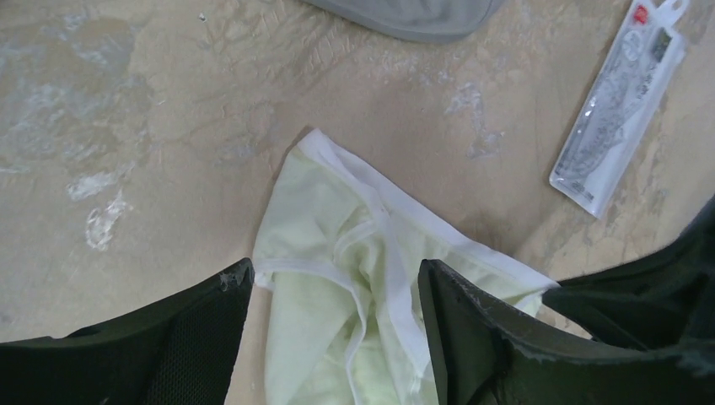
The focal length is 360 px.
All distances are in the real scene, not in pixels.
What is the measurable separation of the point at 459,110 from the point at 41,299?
26.9 cm

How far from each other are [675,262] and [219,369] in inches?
8.40

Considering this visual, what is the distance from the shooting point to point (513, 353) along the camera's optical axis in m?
0.072

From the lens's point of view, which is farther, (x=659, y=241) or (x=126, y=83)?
(x=659, y=241)

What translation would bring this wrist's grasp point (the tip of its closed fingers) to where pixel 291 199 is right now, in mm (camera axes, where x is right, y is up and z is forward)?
(-36, 29, 71)

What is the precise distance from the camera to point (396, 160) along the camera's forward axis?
244mm

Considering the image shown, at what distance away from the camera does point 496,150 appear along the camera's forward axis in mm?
273

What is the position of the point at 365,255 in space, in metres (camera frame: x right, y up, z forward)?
(0.002, -0.032, 0.237)

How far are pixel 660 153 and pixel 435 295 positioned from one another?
1.122ft

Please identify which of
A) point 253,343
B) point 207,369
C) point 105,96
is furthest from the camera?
point 253,343

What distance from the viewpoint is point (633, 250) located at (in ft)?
1.186

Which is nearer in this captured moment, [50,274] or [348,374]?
[50,274]

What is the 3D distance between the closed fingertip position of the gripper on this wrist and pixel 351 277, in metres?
0.094

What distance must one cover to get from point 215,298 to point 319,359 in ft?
0.516

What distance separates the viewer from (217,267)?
0.214 m

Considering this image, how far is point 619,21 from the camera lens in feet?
0.966

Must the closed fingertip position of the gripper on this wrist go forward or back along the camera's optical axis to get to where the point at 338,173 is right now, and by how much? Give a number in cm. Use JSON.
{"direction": "forward", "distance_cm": 7.3}

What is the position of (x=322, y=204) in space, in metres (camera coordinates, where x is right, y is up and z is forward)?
(-0.025, 0.001, 0.225)

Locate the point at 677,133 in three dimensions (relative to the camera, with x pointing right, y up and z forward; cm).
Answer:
(30.9, 7.1, 35.2)

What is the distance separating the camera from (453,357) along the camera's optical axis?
116 mm

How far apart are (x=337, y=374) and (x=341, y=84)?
0.194 meters

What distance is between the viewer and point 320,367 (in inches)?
9.75

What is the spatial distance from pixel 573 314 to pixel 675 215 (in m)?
0.242

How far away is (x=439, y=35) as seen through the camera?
0.237 meters

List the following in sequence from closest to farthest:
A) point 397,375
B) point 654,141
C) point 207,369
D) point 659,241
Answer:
point 207,369
point 397,375
point 654,141
point 659,241

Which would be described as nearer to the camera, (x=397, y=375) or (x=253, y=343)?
(x=253, y=343)

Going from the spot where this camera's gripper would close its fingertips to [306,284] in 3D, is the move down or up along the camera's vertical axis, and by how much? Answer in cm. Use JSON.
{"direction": "down", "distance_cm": 2.5}
